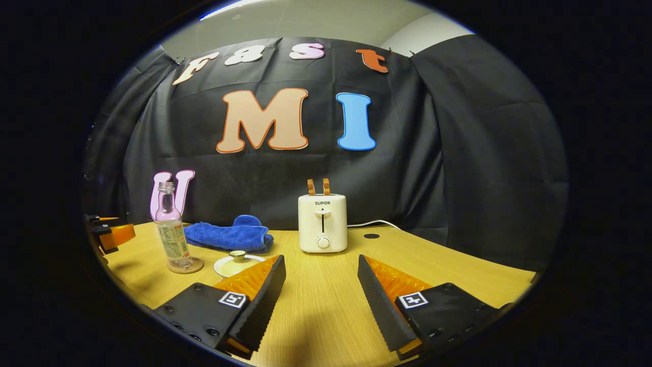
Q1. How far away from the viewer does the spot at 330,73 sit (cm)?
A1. It's roughly 67.5 cm from the lens.

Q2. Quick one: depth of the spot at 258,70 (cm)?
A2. It's 60.1 cm away.

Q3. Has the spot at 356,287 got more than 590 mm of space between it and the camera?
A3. no

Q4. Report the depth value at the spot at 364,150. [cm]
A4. I'd say 69.6 cm.

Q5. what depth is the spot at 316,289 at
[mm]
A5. Somewhere near 238 mm.

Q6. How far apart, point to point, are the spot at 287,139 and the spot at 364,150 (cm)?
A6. Estimated: 33.9 cm.

